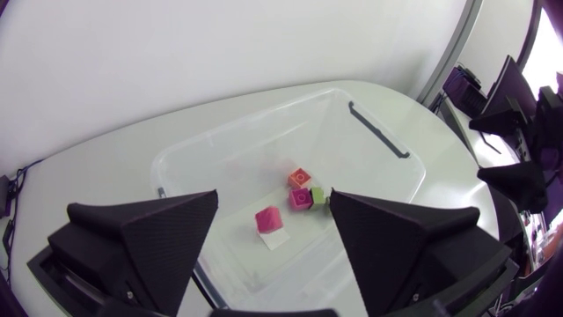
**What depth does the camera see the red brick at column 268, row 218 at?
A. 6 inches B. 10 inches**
B

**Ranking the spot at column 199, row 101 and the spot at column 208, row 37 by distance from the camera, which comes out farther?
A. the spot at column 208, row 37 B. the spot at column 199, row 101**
B

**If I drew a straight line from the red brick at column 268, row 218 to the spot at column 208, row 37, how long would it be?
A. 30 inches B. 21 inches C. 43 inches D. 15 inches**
D

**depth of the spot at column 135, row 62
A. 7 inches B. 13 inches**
B

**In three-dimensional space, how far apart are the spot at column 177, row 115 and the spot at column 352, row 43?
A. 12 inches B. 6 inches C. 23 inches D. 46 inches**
C

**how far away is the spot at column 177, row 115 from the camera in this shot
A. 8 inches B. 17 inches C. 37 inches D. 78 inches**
B

